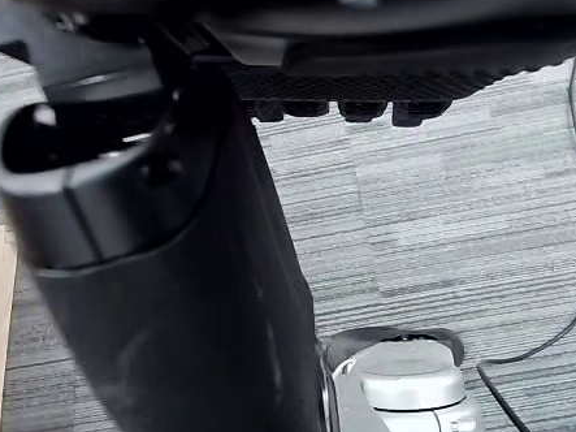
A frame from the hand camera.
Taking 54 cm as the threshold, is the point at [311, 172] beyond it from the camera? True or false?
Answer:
true
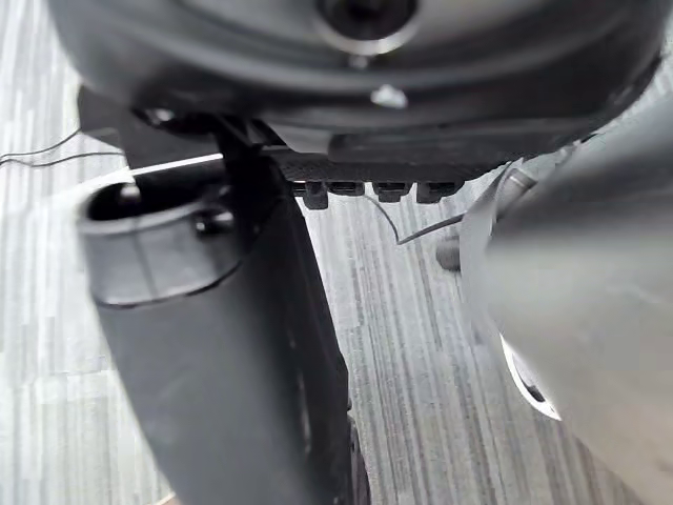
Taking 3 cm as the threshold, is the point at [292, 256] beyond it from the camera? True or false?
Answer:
true
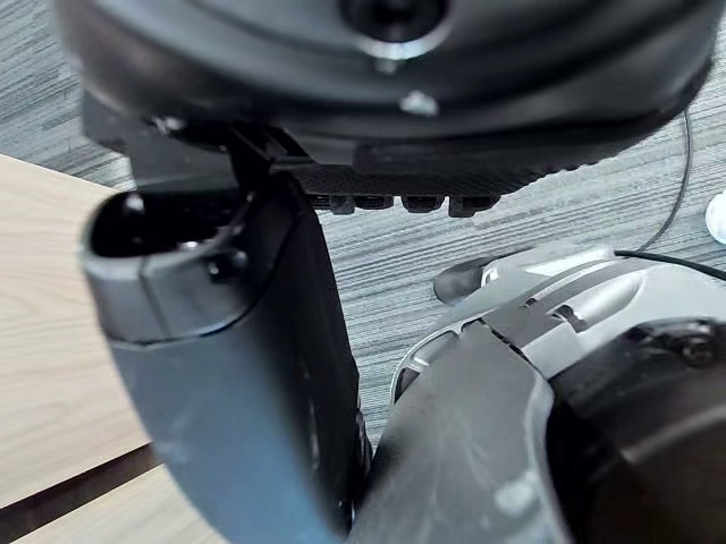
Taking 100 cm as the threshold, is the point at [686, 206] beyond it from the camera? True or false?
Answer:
false
